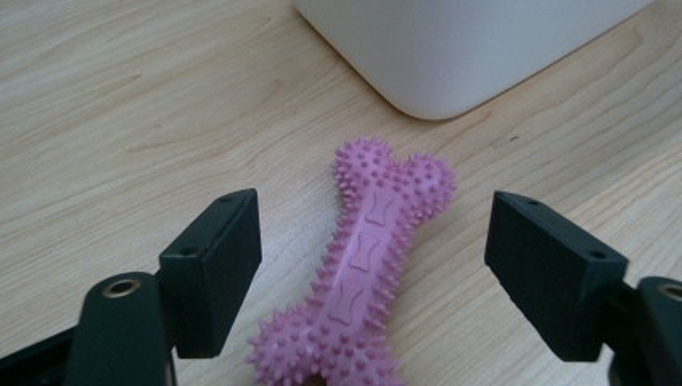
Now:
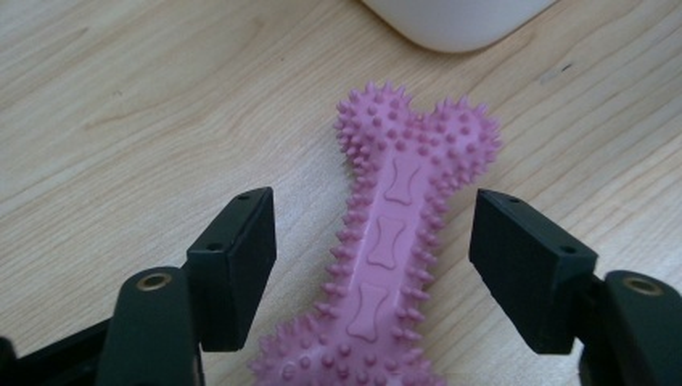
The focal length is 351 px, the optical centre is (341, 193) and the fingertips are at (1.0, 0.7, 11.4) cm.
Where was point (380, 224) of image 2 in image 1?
[360, 238]
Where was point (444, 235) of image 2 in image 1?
[411, 258]
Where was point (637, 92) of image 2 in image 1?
[565, 161]
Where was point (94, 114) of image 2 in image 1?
[137, 141]
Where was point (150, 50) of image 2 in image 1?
[189, 96]
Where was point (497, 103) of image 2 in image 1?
[460, 161]
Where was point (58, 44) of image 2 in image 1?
[115, 85]
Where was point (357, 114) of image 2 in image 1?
[350, 158]
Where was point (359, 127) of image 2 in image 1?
[351, 167]
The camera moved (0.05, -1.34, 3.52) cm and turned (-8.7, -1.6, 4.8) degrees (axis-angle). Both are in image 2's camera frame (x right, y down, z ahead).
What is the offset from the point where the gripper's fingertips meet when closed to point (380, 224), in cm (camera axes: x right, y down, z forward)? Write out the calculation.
Match in image 1: (360, 238)
Lens distortion: small
Corrected for the turn = (360, 238) rotated by (8.7, 1.6, -4.8) degrees = (371, 182)
Disparity in y = 182 - 224 = -42 px
Pixels from centre = 182 - 193 = -11 px
Depth = (focal length · move down - pixels from centre · move ahead) / disparity = (351 · (-1.34) - (-11) · 3.52) / (-42) = (-470.34 - (-38.72)) / (-42) = -431.62 / (-42) = 10.3 cm
Right of the camera = (x - centre x) · depth / focal length = (380 - 341) · 10.3 / 351 = 1.1 cm
Down from the camera = (y - centre y) · depth / focal length = (224 - 193) · 10.3 / 351 = 0.9 cm
From the fingertips = (right, down, depth) - fingertips = (1.1, 0.9, 10.3) - (1.0, 0.7, 11.4) = (0.1, 0.2, -1.1) cm
Between the fingers? yes
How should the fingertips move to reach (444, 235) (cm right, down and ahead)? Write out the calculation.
Match in image 1: (411, 258)
Lens distortion: small
Corrected for the turn = (411, 258) rotated by (8.7, 1.6, -4.8) degrees = (423, 198)
Disparity in y = 198 - 235 = -37 px
Pixels from centre = 198 - 193 = 5 px
Depth = (focal length · move down - pixels from centre · move ahead) / disparity = (351 · (-1.34) - 5 · 3.52) / (-37) = (-470.34 - 17.6) / (-37) = -487.94 / (-37) = 13.2 cm
Right of the camera = (x - centre x) · depth / focal length = (444 - 341) · 13.2 / 351 = 3.9 cm
Down from the camera = (y - centre y) · depth / focal length = (235 - 193) · 13.2 / 351 = 1.6 cm
From the fingertips = (right, down, depth) - fingertips = (3.9, 1.6, 13.2) - (1.0, 0.7, 11.4) = (2.9, 0.9, 1.8) cm
Between the fingers? no
